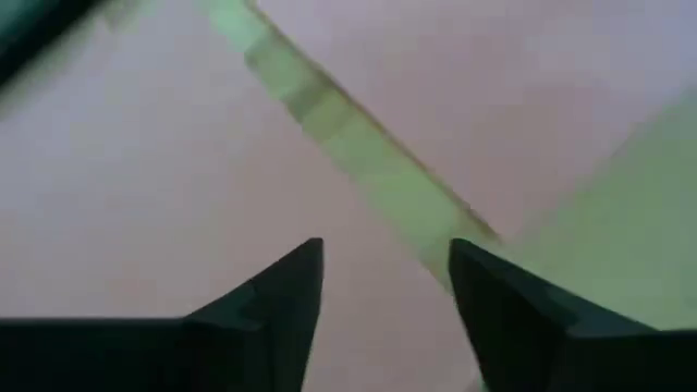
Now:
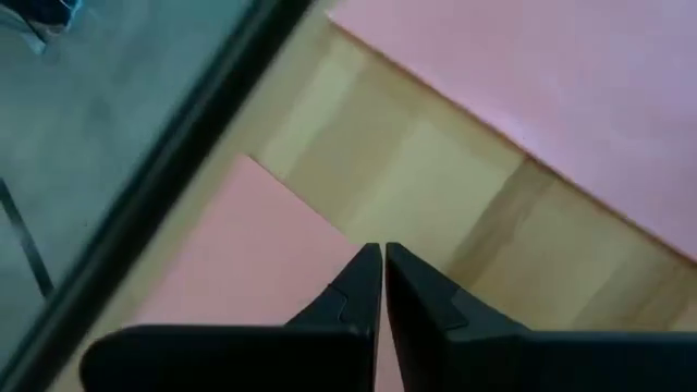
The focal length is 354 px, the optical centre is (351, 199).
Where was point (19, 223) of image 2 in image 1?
out of view
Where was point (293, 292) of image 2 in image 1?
[120, 125]
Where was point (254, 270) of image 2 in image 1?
[96, 113]
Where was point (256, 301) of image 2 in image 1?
[92, 132]
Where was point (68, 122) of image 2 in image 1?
out of view
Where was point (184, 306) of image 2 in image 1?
[35, 140]
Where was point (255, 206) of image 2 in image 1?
[109, 74]
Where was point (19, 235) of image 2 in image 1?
out of view
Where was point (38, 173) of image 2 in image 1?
out of view
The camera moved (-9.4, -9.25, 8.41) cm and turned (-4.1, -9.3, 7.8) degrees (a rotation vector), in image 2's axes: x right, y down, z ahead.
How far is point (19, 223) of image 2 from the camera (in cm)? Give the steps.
Same point in image 1: out of view, so can't triangulate
Depth by eye ≈ 186.5 cm
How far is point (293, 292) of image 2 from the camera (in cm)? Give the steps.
Same point in image 1: (120, 125)
Lens distortion: small
With the camera's turn undone = (120, 125) rotated by (4.1, 9.3, -7.8) degrees = (183, 132)
Shift in y = 132 - 292 = -160 px
Pixels from centre = 132 - 199 = -67 px
Depth = (focal length × move down - pixels from centre × move ahead) / shift = (354 × (-9.25) - (-67) × 8.41) / (-160) = (-3274.5 - (-563.47)) / (-160) = -2711.03 / (-160) = 16.9 cm
